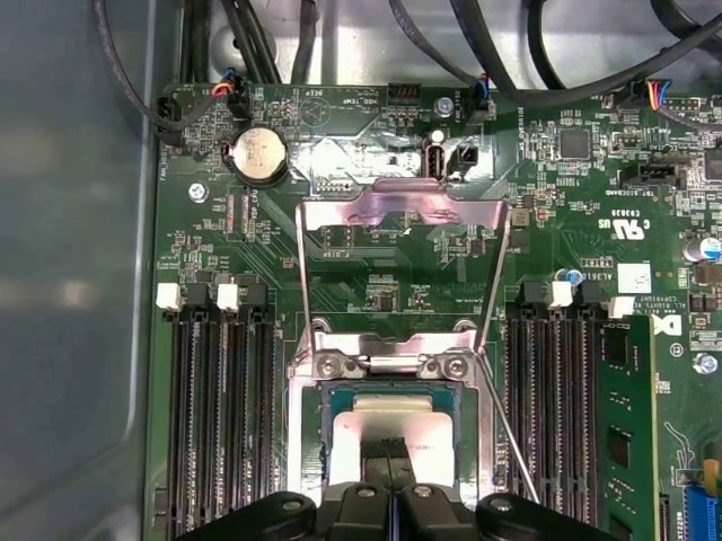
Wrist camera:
Q: Tell me the distance from the viewpoint to point 473,143.
A: Approximately 17.5cm.
Q: What is the distance between the camera and point 551,462?
A: Estimated at 16.3cm.
Q: How distant is point 543,230 from point 371,103?
A: Estimated: 8.3cm.
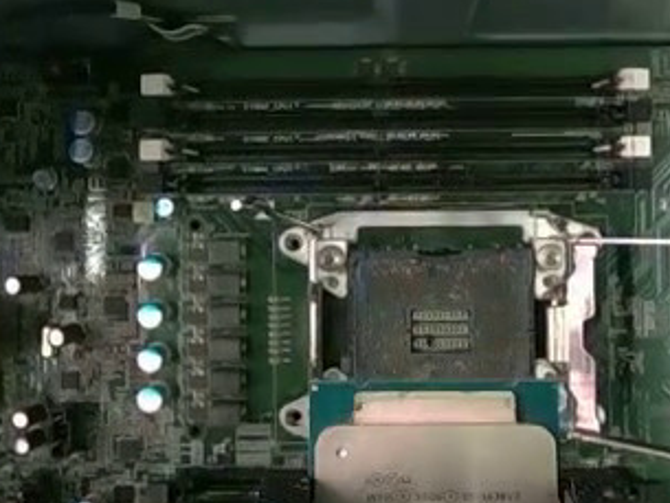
Q: Tell me the distance from the viewpoint to point 51,462.
A: Approximately 29.3cm.
Q: What is the distance between the camera and point 403,238?
A: Estimated at 28.0cm.
Q: How distant is point 581,247 from point 627,420?
A: Estimated: 5.7cm.
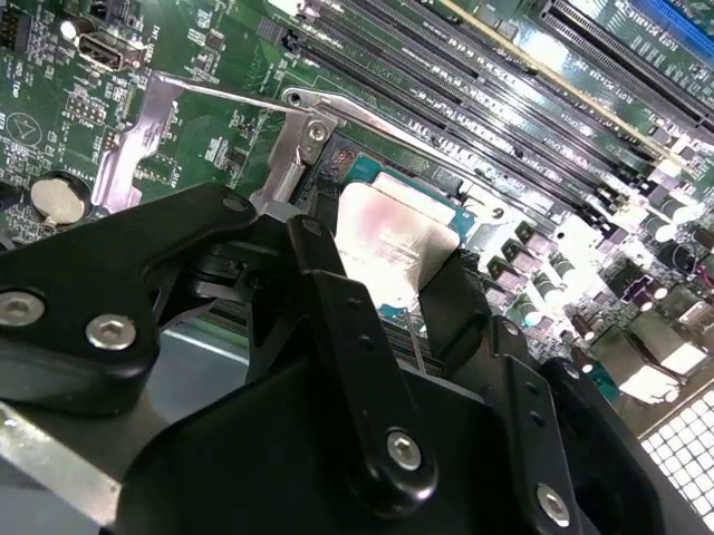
Q: Tell me the distance from the viewpoint to point 533,290.
A: Approximately 20.8cm.
Q: What is the distance between the camera and point 175,165?
A: Estimated at 17.3cm.
Q: How distant is point 175,165 from point 533,290?
A: Estimated: 16.6cm.
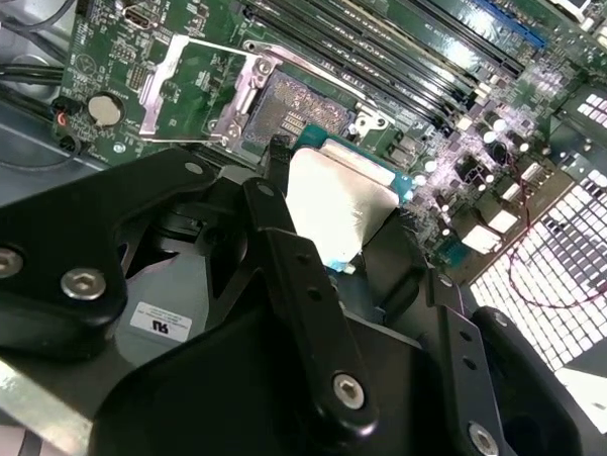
Q: Tell me the distance from the viewpoint to point 87,90.
A: Approximately 25.2cm.
Q: What is the distance between the camera and point 139,302?
A: Estimated at 21.5cm.
Q: How distant is point 136,350 from point 478,310?
A: Estimated: 15.7cm.
